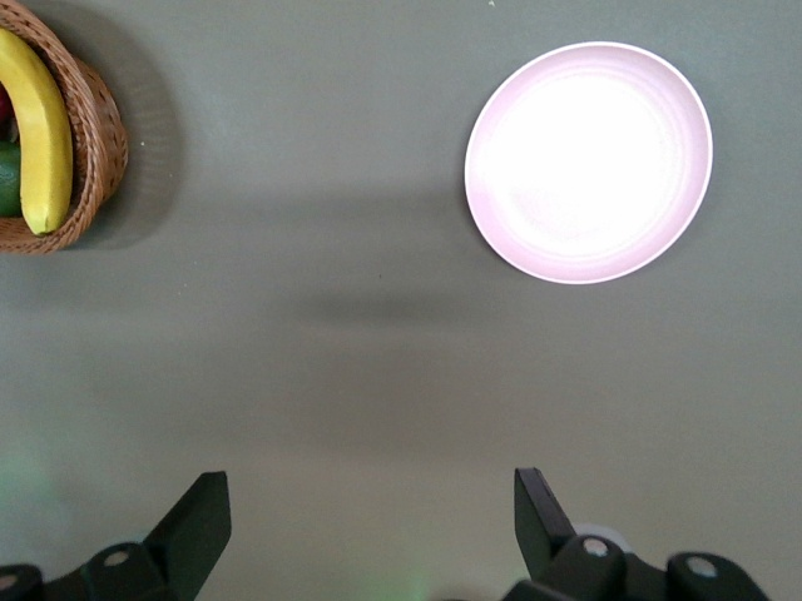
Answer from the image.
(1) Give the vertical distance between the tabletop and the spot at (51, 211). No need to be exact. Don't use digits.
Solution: three inches
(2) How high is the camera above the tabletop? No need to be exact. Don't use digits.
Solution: eighteen inches
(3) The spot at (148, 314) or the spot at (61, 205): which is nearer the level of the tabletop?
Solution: the spot at (148, 314)
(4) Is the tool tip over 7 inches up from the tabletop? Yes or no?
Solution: yes
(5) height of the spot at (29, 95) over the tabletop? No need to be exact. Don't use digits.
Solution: two inches
